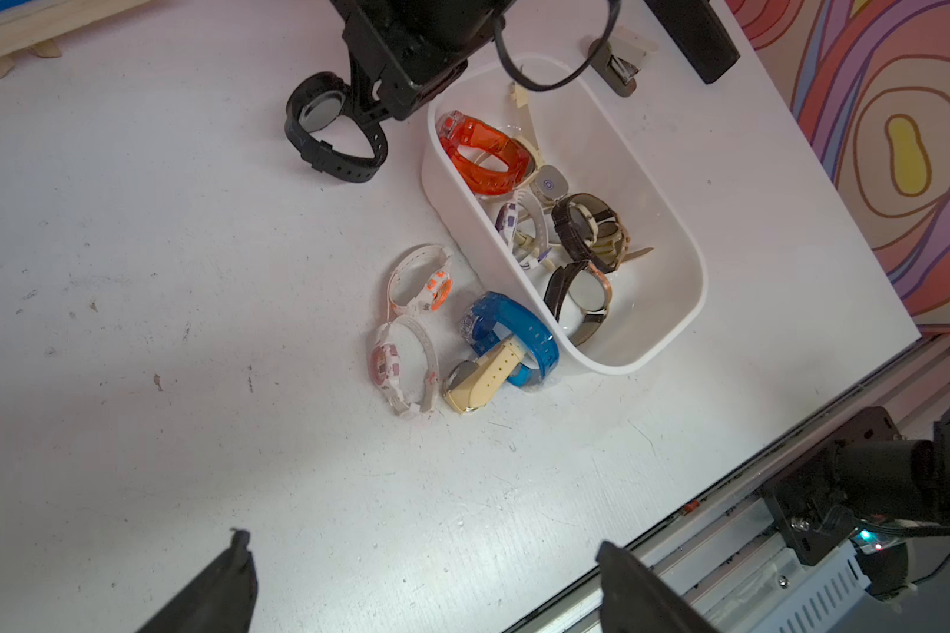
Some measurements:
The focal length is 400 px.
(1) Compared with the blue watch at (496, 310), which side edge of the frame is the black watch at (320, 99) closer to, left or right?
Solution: Left
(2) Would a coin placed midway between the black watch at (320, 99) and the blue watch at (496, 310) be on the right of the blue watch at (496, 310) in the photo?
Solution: No
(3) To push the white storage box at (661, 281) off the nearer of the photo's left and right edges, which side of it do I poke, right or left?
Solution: Left
